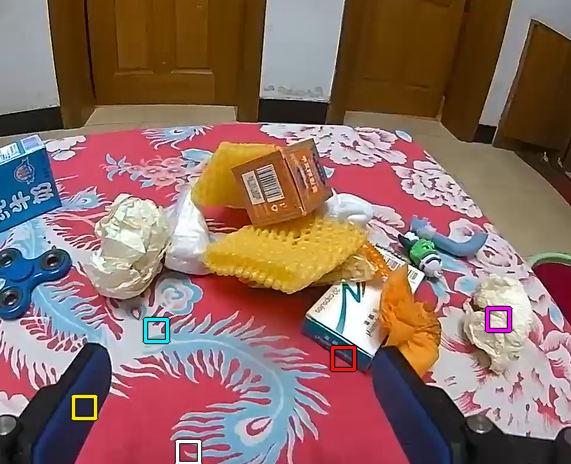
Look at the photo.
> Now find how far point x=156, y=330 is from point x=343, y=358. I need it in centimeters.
Around 11.8 cm.
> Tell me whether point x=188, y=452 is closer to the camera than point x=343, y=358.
yes
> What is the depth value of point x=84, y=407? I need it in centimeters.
It's about 8.2 cm away.
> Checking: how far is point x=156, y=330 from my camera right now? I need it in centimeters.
Looks like 21.7 cm.
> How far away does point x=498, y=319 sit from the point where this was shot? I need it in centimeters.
About 21.6 cm.
